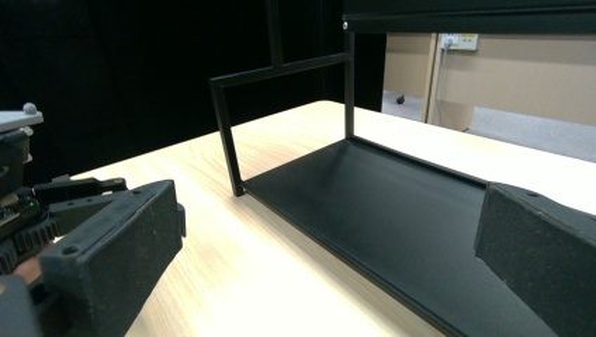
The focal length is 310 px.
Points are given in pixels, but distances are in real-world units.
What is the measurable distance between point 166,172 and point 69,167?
0.975 metres

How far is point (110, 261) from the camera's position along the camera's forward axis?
0.205 ft

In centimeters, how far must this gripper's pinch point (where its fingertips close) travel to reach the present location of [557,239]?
6.7

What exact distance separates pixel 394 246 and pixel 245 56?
4.436 feet

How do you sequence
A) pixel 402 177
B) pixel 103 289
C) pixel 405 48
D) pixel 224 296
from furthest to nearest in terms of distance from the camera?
1. pixel 405 48
2. pixel 402 177
3. pixel 224 296
4. pixel 103 289

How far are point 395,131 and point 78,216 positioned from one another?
18.86 inches

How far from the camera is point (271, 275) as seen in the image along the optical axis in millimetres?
282

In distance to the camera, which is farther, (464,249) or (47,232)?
(464,249)

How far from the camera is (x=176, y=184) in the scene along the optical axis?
44.0cm

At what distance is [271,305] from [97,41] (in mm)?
1228

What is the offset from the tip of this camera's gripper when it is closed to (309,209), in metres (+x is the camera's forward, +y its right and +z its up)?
(0.227, 0.005, -0.039)

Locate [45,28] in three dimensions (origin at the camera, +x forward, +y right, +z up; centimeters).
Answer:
(100.0, -82.9, 46.0)

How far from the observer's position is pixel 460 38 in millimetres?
1437

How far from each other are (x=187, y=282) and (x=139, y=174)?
0.260 m

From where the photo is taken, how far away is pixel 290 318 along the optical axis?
24.3cm

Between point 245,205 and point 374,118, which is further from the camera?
point 374,118

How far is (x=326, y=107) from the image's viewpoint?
0.712m

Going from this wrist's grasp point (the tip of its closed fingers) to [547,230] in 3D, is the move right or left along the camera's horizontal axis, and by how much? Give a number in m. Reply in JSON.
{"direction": "right", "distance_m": 0.048}

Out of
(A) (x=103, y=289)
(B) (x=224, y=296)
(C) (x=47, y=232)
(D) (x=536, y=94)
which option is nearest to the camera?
(A) (x=103, y=289)

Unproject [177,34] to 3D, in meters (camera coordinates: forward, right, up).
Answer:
(1.237, -0.487, 0.546)

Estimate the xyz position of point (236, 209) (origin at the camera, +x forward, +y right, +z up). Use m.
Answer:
(0.378, -0.075, -0.051)

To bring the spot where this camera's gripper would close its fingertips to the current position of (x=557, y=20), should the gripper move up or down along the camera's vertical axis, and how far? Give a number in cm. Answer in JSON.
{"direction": "up", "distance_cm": 12.0}

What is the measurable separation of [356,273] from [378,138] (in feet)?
0.984

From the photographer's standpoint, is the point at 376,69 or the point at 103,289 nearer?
the point at 103,289

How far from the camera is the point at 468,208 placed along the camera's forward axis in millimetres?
318

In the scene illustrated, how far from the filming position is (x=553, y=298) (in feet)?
0.225

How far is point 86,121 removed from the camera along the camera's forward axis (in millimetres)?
1153
